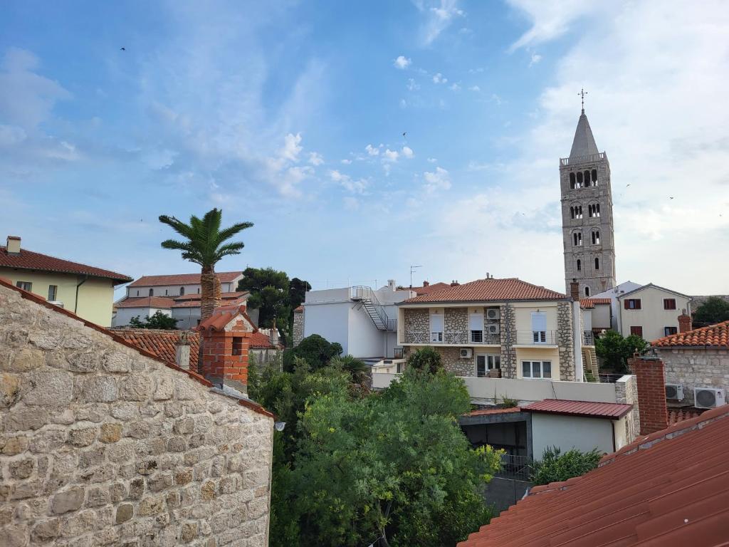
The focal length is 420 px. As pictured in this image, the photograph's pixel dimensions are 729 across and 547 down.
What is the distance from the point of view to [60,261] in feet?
84.3

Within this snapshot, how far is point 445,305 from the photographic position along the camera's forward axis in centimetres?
2650

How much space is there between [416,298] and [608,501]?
2506 centimetres

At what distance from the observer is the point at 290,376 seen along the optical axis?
15375mm

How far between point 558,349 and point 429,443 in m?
17.2

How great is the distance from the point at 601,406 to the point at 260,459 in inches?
541

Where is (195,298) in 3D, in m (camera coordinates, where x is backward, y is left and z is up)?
(-55.16, 22.09, -3.21)

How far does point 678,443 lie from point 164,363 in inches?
189

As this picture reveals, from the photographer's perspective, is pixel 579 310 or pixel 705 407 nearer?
pixel 705 407

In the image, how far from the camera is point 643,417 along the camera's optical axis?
870cm

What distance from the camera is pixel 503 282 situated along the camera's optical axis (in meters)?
27.7

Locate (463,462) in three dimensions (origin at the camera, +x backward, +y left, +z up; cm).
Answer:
(-945, -222, -423)

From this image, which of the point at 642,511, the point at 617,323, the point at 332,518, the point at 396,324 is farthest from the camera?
the point at 617,323

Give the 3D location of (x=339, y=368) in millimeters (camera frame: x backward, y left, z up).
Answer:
(-19859, 1155, -4471)

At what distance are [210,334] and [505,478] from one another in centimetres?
1172

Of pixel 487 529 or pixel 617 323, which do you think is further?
pixel 617 323

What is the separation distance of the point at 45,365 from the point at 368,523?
24.1ft

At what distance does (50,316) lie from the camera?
3.04 m

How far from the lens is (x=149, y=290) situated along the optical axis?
63219 millimetres

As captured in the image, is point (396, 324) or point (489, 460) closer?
point (489, 460)

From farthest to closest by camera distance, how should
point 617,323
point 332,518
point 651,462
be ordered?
point 617,323
point 332,518
point 651,462

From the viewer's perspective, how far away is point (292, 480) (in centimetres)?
902

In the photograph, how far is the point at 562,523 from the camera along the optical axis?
2980 millimetres
